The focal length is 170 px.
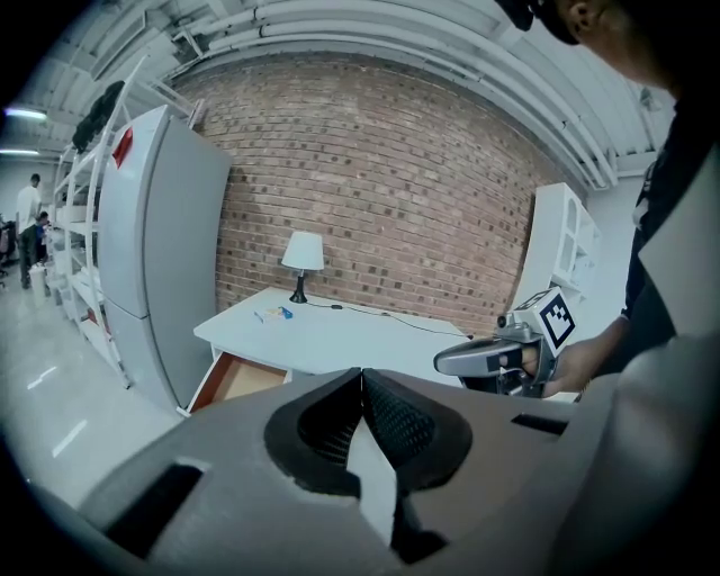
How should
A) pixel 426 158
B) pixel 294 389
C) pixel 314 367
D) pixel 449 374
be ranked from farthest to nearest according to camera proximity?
pixel 426 158, pixel 314 367, pixel 449 374, pixel 294 389

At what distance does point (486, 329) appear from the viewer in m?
1.16

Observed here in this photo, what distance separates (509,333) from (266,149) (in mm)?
1347

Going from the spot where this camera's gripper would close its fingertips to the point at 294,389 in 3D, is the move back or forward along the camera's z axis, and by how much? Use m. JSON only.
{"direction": "back", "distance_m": 0.040}

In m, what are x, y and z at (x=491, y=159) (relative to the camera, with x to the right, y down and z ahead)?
(0.937, -0.890, 0.864)

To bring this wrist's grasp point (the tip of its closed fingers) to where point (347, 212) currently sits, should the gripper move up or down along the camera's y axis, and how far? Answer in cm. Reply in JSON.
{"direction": "up", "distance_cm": 46.6}

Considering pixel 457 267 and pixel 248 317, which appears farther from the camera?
pixel 457 267

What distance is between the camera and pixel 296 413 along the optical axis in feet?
0.17

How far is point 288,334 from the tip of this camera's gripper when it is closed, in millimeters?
555

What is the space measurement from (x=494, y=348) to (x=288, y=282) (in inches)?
40.64

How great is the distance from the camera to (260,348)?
472 mm

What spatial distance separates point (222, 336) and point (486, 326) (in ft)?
5.34

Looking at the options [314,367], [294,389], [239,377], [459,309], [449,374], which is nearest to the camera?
[294,389]

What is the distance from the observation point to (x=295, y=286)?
1013 millimetres

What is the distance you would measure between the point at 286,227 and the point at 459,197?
1090 millimetres

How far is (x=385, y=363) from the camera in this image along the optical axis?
21.48 inches

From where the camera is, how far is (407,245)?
989 mm

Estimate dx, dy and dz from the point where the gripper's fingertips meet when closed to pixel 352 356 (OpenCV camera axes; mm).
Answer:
(-30, 192, 446)

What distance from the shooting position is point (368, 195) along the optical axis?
912 mm

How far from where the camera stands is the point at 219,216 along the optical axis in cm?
82.5

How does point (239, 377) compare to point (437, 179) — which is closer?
point (239, 377)

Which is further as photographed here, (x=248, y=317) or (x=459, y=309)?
(x=459, y=309)

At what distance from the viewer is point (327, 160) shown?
2.797 feet

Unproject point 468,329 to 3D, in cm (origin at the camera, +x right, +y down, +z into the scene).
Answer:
(83.1, 34.2, 114.6)

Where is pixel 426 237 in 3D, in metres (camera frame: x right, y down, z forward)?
(0.414, -0.283, 0.982)

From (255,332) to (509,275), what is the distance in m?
1.63

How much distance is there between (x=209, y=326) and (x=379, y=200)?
100.3 centimetres
